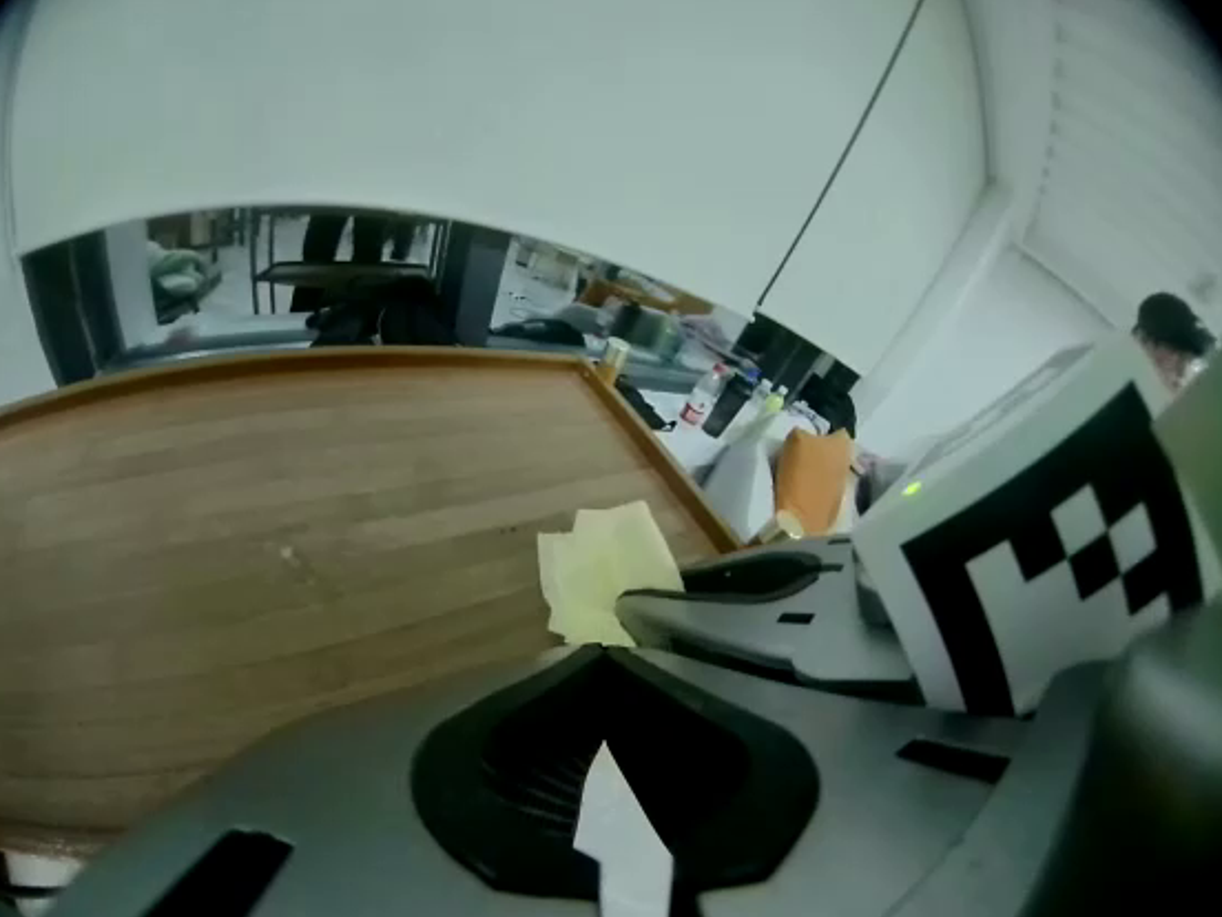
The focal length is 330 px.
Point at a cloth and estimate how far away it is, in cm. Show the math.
Pixel: (601, 574)
Opposite edges: (541, 589), (678, 566)
Apparent size = √((678 − 541)² + (589 − 566)²) = 139 px
Physical size ≈ 7.1 cm
Distance = focal length × physical size / apparent size = 330 × 7.1 / 139 = 16.9 cm
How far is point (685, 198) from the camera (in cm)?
56.4
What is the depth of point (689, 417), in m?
0.950
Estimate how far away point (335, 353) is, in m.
0.202
